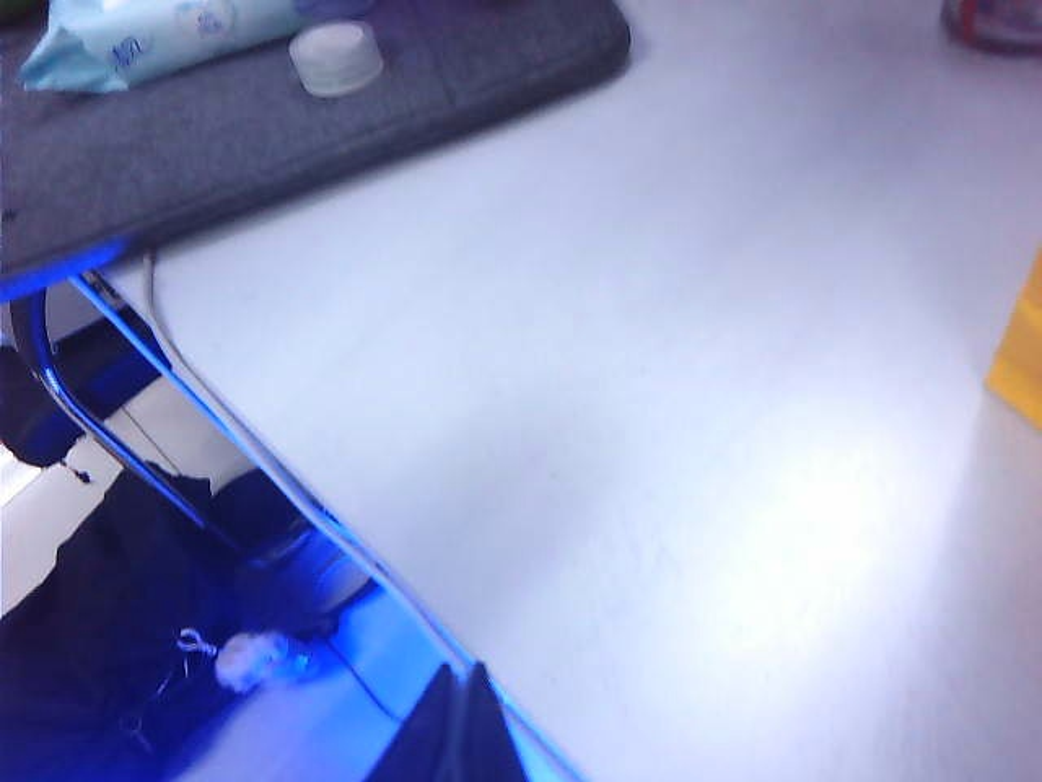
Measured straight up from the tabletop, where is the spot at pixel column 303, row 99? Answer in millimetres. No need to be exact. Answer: 26
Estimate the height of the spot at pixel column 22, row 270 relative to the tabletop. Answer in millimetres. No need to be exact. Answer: 26
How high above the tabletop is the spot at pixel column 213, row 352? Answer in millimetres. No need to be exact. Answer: 0
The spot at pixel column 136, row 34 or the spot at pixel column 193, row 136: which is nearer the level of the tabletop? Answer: spot at pixel column 193, row 136
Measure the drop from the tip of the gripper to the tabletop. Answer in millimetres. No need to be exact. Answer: 140
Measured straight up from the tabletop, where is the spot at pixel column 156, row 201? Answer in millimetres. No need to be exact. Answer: 25
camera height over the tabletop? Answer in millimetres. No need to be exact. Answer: 235
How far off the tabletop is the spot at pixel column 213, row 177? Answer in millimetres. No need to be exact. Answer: 25
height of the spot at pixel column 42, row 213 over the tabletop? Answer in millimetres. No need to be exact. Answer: 26
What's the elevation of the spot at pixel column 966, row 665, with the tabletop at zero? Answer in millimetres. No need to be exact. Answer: 0
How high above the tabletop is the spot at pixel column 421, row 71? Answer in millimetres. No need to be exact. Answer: 25
